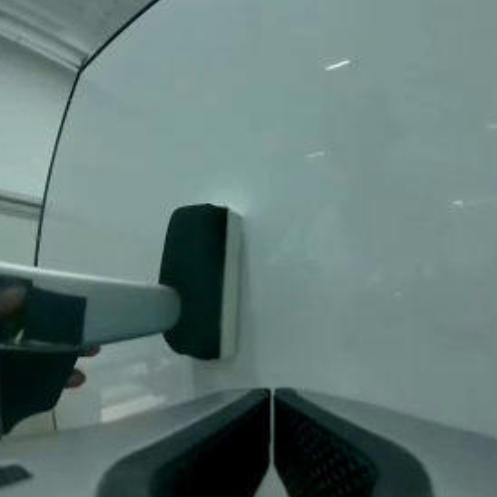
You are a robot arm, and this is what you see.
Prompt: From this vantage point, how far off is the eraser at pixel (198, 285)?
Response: 6.9in

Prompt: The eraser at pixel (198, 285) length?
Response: 4.1in

